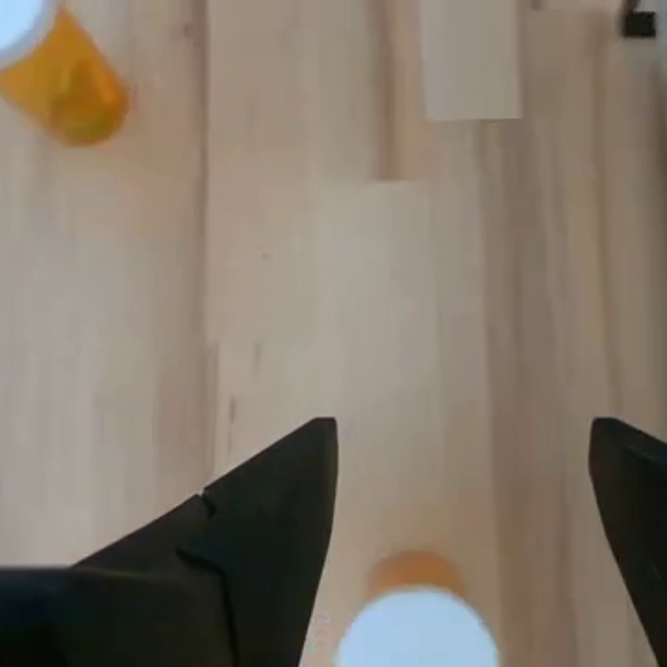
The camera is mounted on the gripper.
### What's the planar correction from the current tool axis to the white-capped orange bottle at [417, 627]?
0.4 inches to the left, 2.9 inches down

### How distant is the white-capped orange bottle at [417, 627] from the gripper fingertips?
~3.1 inches

